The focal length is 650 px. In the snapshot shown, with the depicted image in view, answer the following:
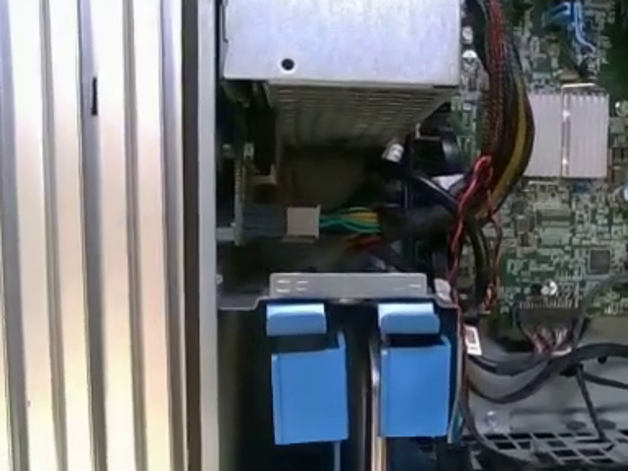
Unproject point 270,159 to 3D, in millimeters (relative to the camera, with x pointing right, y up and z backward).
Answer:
(-13, 24, -211)

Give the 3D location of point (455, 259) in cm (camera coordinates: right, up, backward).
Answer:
(5.8, -1.0, -26.1)

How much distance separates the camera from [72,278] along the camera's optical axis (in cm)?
33.2

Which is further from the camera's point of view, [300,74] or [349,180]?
[349,180]

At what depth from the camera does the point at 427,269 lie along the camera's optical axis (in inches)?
10.47

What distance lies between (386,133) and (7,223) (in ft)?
0.641

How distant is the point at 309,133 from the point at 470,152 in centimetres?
8.8

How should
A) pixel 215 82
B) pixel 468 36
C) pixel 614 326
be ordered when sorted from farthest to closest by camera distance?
pixel 614 326 → pixel 468 36 → pixel 215 82

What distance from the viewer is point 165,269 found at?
335 millimetres

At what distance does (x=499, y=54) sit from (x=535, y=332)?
0.464 feet

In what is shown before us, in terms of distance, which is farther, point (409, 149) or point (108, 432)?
point (108, 432)

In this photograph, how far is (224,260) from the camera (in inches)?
7.37

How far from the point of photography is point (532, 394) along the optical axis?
1.082 ft

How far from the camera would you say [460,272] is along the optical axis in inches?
10.58

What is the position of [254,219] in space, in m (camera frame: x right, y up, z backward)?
(-0.017, 0.004, -0.194)

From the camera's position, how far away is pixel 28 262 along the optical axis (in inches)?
13.05

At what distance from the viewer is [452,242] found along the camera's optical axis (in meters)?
0.255

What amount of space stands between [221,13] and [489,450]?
0.226 metres

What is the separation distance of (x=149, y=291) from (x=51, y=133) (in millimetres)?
91

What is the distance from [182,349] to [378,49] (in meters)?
0.213

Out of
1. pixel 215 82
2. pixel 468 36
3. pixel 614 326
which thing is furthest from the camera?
pixel 614 326

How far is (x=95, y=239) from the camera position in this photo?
0.333 m

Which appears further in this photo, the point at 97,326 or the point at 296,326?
the point at 97,326
